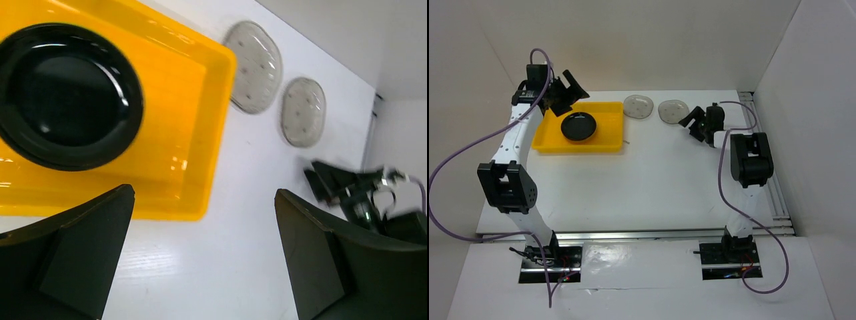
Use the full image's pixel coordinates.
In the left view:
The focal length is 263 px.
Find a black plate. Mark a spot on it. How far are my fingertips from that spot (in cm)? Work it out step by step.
Where the fingertips would meet: at (202, 191), depth ≈ 14.9 cm
Black plate: at (70, 96), depth ≈ 27.8 cm
Ahead = object depth - fingertip depth = 27.8 - 14.9 = 12.9 cm
Right of the fingertips ≈ -14.7 cm
Down from the fingertips ≈ -8.7 cm
Straight-line distance = √(ahead² + right² + down²) = √(12.9² + (-14.7)² + (-8.7)²) = 21.4 cm
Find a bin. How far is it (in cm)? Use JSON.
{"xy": [180, 100], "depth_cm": 39.6}
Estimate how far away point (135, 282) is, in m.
0.40
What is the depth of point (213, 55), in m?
0.37
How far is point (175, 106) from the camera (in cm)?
39.2
